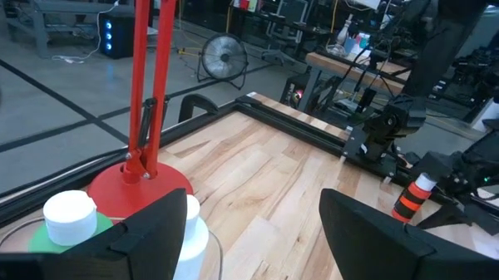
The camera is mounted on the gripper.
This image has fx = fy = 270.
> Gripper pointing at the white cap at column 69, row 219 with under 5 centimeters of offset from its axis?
No.
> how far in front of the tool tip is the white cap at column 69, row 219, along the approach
3.5 centimeters.
